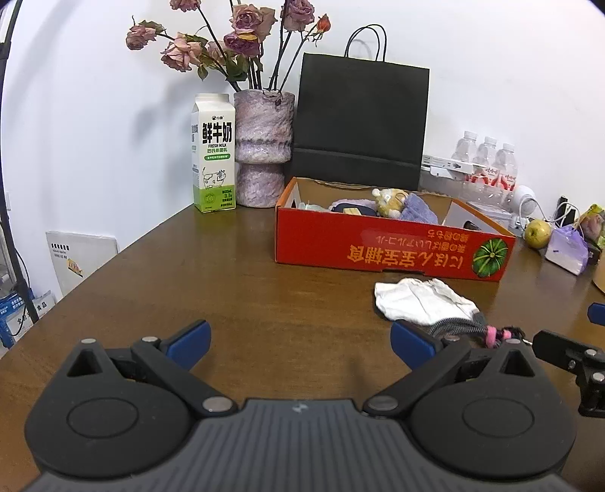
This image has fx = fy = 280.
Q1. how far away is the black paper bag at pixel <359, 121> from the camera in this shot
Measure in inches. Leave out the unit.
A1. 19.2

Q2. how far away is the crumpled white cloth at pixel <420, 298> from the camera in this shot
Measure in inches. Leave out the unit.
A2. 10.6

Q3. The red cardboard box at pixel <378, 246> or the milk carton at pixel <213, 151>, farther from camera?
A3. milk carton

